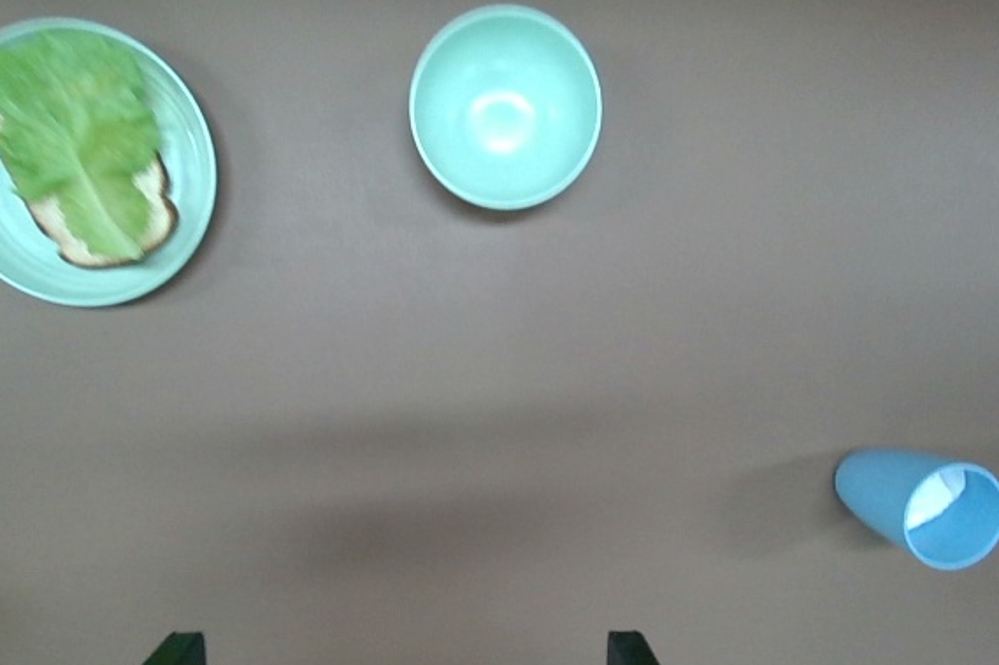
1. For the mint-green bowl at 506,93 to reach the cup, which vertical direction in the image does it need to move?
down
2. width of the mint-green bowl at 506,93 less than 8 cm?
no
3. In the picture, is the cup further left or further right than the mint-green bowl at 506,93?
right
